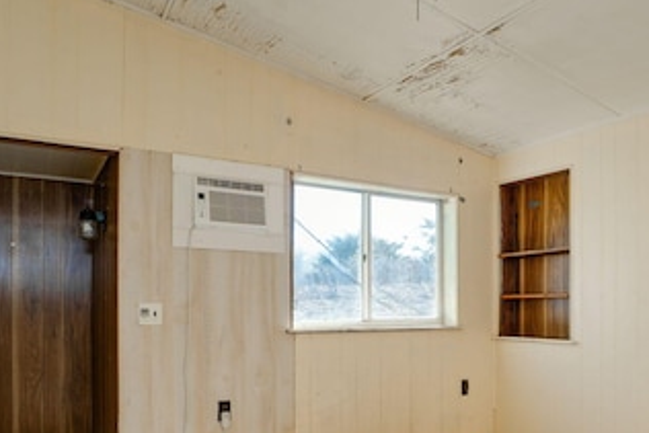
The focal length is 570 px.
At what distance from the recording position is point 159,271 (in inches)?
138

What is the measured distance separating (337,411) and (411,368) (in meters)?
0.65

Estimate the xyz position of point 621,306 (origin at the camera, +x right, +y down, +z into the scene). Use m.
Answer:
(1.88, 0.56, 3.33)

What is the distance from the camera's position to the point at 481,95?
145 inches

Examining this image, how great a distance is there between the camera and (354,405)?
3.84 metres

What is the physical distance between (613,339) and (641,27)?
1.85 m

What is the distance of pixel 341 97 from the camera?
4.09 metres

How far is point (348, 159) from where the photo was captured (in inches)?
160

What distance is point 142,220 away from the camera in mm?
3513

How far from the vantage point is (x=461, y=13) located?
2944 millimetres

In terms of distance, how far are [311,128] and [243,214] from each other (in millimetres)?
748

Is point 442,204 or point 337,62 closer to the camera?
point 337,62

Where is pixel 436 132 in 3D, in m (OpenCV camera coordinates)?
(0.86, -0.62, 4.37)

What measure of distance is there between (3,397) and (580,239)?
4.17 m

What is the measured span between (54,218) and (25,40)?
167 centimetres

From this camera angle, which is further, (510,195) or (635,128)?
(510,195)

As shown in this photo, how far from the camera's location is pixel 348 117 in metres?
4.10

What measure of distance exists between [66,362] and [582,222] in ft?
12.7

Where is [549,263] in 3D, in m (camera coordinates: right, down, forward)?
(1.74, 0.35, 4.20)

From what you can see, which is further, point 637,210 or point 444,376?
point 444,376

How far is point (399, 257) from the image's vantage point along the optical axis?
4.29m
